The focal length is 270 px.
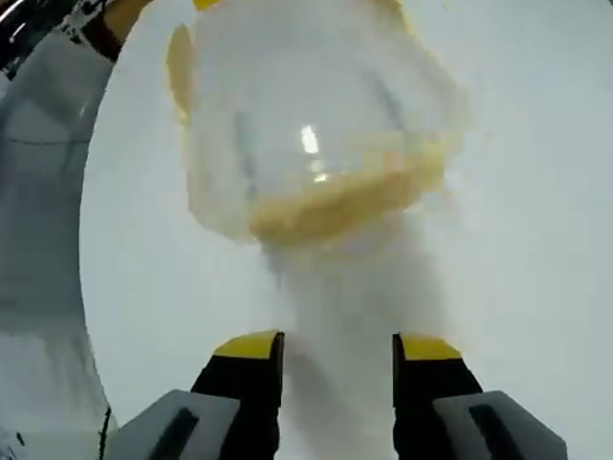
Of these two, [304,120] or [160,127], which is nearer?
[304,120]

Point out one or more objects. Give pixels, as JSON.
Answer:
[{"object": "grey translucent cover", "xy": [23, 225]}]

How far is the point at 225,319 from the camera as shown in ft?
0.50

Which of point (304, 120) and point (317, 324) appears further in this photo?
point (304, 120)

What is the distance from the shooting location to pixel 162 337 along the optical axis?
161 millimetres

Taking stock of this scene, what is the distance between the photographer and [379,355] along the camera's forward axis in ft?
0.42

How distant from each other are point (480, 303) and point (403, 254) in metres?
0.05

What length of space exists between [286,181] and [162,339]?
0.14 meters

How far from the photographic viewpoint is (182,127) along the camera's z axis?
8.05 inches

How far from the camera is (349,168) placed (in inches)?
6.22

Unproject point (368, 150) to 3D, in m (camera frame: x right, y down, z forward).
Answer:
(0.038, -0.049, 0.159)

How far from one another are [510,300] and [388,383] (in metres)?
0.08

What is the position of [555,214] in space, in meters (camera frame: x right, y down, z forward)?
(0.157, -0.008, 0.117)

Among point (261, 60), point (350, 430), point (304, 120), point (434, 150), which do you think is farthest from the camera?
point (261, 60)

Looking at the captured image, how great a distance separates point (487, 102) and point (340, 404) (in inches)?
8.71

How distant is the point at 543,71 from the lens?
0.14 metres

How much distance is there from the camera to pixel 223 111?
19.6 centimetres

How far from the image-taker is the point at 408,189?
14.6 cm
